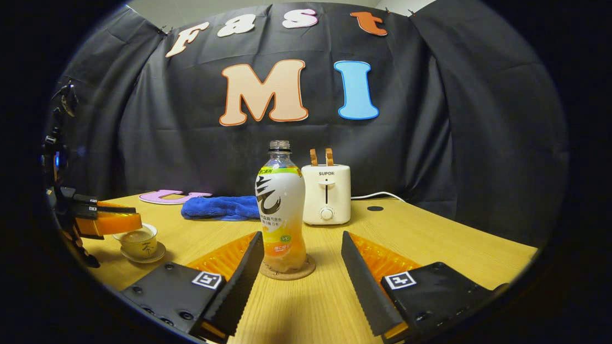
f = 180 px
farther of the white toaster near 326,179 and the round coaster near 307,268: the white toaster
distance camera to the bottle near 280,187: 7.8 inches
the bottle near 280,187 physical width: 2.2 inches
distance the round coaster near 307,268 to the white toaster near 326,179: 10.2 inches
